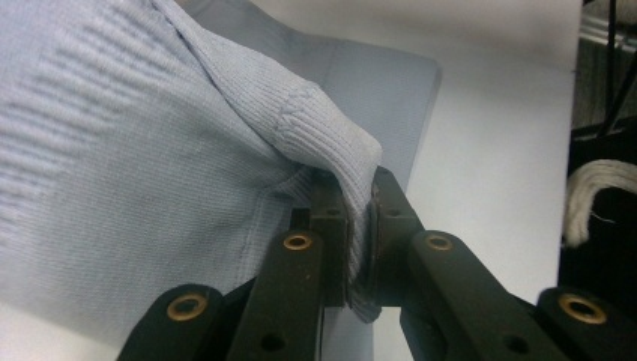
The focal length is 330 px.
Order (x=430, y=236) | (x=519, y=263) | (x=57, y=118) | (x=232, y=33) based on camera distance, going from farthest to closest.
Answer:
1. (x=232, y=33)
2. (x=519, y=263)
3. (x=57, y=118)
4. (x=430, y=236)

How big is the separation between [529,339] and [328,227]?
45 millimetres

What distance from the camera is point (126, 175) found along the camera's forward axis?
109mm

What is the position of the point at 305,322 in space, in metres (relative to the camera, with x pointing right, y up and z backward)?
(-0.002, -0.023, -0.052)

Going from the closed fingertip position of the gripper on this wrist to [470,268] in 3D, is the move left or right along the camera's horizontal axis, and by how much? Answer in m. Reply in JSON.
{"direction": "right", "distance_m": 0.020}

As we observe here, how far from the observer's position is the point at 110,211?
10.9cm

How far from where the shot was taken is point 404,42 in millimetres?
197

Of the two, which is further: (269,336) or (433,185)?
(433,185)

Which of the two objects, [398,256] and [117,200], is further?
[117,200]

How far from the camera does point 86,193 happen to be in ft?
0.35

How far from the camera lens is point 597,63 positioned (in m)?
1.04

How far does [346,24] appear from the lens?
0.662 ft

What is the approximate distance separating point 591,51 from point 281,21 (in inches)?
50.89

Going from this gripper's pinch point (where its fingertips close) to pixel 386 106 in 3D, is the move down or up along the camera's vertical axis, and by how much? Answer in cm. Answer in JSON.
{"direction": "up", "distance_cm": 4.7}

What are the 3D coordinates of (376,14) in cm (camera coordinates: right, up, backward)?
(3.8, 10.5, -20.6)

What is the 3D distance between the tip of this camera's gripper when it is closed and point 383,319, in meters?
0.07

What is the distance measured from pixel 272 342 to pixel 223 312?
0.047ft

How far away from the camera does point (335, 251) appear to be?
80mm

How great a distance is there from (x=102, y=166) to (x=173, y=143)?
0.079 ft

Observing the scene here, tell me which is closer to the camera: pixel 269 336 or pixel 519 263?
pixel 269 336

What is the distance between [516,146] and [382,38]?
0.10 metres

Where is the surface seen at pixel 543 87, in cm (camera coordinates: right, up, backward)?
(13.1, 5.3, -18.7)

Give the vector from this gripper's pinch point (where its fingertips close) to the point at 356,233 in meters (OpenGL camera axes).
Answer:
(0.000, -0.008, 0.024)

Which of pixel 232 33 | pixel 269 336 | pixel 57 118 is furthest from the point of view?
pixel 232 33

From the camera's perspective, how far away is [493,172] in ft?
0.56

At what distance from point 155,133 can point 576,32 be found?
0.24 m

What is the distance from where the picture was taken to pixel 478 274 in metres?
0.06
